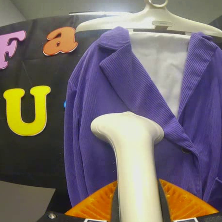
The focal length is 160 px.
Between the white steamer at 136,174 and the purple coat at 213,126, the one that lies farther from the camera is the purple coat.
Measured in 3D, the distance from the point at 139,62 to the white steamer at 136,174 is 24cm.
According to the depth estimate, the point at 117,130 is 17cm from the camera.
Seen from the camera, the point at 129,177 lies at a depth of 12cm.
